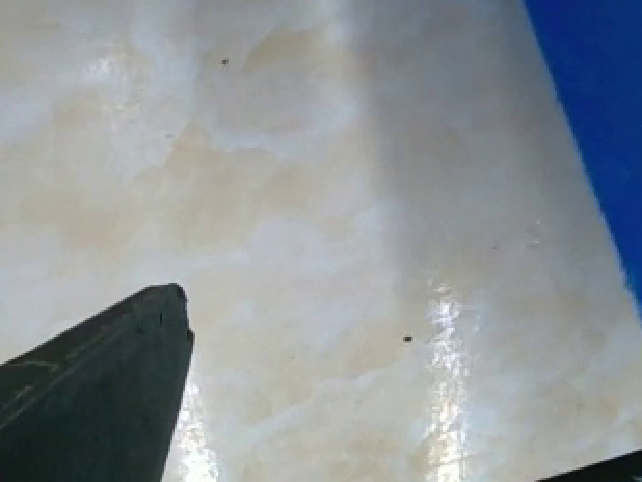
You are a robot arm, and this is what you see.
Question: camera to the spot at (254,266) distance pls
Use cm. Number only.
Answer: 24.5

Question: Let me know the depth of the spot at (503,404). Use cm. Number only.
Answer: 30.0

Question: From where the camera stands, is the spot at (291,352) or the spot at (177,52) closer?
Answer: spot at (177,52)

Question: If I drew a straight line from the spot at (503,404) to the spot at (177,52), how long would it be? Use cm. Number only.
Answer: 16.4

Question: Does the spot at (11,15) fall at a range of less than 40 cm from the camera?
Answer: Yes.

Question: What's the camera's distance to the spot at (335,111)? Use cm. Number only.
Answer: 22.5

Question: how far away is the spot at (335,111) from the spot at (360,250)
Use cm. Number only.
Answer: 4.4

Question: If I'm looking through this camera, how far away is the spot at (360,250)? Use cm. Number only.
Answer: 25.0

